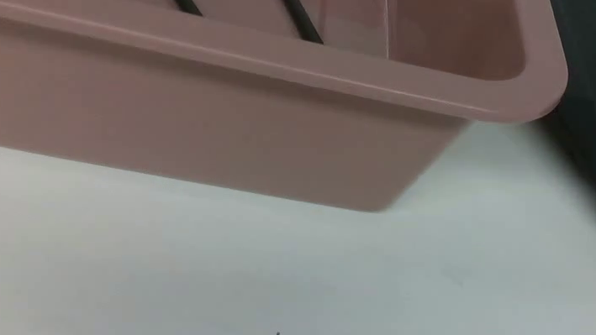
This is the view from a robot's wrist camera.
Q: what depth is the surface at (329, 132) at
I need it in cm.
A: 23.6 cm
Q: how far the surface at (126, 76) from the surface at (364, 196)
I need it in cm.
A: 9.6 cm
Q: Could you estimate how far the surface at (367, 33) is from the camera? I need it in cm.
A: 36.5 cm
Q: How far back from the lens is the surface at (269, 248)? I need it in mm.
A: 266 mm
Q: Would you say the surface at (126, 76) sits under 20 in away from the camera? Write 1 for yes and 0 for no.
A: 1
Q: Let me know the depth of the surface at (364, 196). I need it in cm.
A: 27.4 cm
